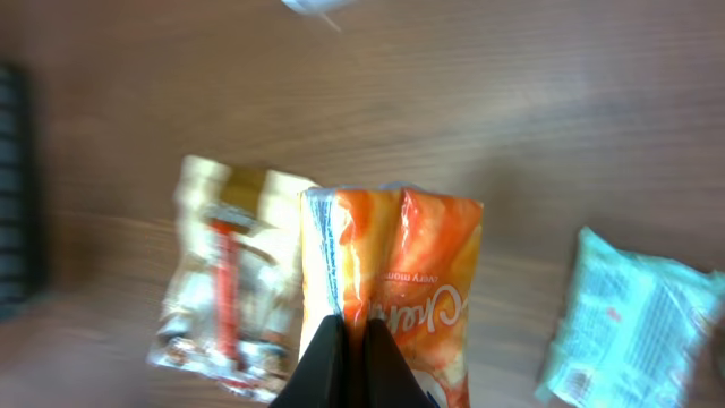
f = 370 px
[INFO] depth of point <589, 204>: 253 mm
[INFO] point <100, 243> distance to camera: 472 mm
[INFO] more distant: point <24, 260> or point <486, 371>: Point <24, 260>
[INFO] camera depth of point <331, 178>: 330 mm
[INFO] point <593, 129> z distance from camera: 248 mm
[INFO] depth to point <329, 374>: 64 mm
